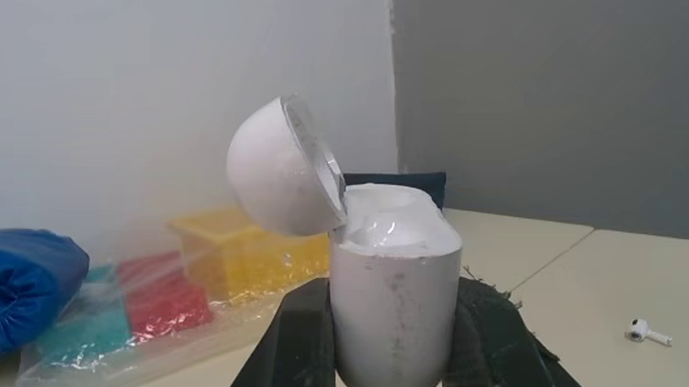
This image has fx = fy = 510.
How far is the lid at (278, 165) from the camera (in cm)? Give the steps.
Real span: about 1.9 cm
Edge pixels: (252, 114), (314, 233)
Span in pixels = sqrt((314 - 252)^2 + (233 - 114)^2) = 134 px
Distance from the camera = focal length * real span / span in pixels = 510 * 1.9 / 134 = 7.2 cm
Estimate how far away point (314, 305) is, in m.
0.080
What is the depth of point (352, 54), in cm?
82.2
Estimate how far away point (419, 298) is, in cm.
7.4
